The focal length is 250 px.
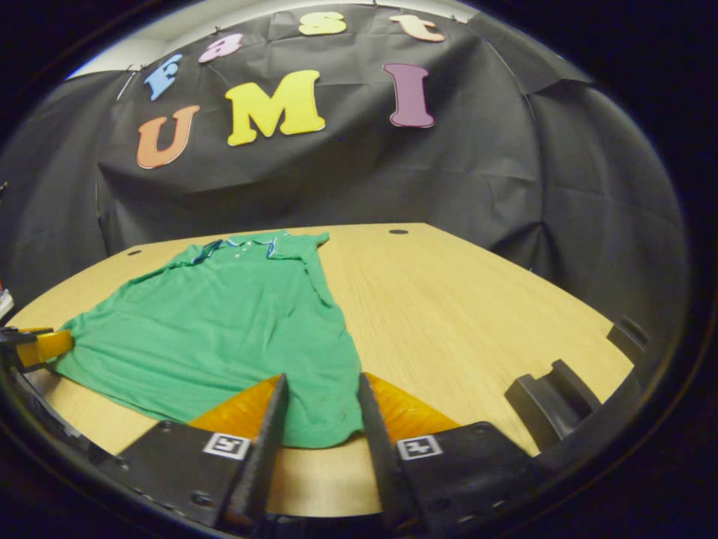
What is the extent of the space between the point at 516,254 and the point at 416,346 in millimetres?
687

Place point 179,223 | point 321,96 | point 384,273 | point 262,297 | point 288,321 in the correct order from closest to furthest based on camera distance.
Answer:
point 288,321 < point 262,297 < point 384,273 < point 321,96 < point 179,223

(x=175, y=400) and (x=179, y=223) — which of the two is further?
(x=179, y=223)

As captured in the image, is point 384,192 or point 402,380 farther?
point 384,192

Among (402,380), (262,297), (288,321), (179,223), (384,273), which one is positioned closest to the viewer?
(402,380)

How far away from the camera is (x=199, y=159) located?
0.61 meters

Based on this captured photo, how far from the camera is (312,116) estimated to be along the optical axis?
602 millimetres

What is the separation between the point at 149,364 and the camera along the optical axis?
0.464ft

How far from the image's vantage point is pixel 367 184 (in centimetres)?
70.8

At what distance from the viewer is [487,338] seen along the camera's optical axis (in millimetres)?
207

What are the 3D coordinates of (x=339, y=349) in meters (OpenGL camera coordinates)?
(-0.016, -0.080, -0.199)

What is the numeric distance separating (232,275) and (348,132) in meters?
0.59

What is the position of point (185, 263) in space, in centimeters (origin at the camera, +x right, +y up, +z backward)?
(-36.6, 1.8, -41.0)

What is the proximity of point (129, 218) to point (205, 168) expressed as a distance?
45.9cm

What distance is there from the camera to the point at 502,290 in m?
0.30

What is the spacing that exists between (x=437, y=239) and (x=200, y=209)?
2.534 feet

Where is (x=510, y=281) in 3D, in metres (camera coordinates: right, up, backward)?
(0.244, -0.019, -0.328)

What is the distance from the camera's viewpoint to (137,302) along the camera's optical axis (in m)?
0.25

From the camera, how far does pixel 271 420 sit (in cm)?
8.3

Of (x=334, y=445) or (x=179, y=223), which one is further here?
(x=179, y=223)

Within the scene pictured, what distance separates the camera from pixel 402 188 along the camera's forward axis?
0.71 metres

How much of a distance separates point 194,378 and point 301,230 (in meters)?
0.59

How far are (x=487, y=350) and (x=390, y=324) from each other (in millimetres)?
105
